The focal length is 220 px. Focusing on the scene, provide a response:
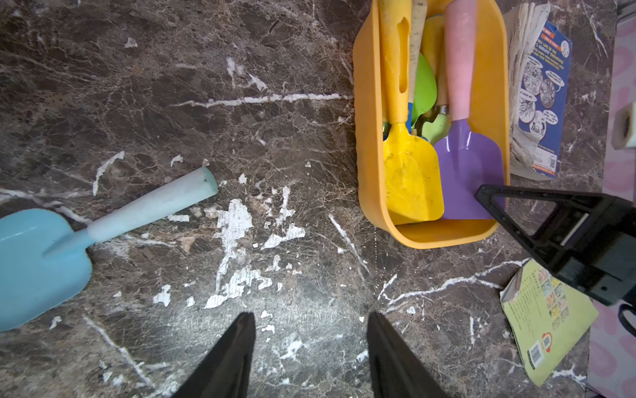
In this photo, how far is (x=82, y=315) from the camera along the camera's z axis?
0.628 feet

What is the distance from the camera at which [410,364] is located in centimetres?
6.7

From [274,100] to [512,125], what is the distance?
1.007 feet

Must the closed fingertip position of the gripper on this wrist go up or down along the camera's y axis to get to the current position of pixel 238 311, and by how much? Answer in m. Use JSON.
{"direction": "down", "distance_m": 0.058}

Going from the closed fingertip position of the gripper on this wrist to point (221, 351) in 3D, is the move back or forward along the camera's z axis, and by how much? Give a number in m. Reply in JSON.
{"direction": "back", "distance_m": 0.025}

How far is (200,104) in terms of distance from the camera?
0.21 metres

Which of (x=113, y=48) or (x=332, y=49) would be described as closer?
(x=113, y=48)

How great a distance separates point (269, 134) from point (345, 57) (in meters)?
0.12

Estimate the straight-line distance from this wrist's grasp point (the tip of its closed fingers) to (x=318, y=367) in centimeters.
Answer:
20.5

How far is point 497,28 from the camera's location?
0.24 m

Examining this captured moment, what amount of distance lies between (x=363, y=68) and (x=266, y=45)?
10.3cm

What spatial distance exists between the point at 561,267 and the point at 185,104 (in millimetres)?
348

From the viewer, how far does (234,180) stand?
0.738 ft

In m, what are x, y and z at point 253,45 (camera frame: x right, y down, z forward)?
(-0.059, -0.146, 0.228)

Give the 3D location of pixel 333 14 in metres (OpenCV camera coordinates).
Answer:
(0.026, -0.195, 0.252)

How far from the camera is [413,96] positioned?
9.13 inches

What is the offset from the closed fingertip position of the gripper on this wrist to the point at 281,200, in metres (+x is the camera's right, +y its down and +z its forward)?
(-0.032, -0.048, 0.143)

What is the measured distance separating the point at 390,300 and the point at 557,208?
18.3 cm

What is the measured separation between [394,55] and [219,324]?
28.9cm

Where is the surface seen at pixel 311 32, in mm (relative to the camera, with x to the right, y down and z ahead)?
(1, -170, 245)

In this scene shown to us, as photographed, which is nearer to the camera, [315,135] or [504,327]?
[315,135]

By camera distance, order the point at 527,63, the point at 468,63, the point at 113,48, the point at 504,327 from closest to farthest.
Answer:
the point at 113,48
the point at 468,63
the point at 527,63
the point at 504,327

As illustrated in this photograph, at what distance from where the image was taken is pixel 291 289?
243mm

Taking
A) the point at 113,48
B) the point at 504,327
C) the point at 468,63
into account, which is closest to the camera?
the point at 113,48

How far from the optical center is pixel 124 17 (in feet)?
0.65

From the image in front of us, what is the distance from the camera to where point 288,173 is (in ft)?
0.79
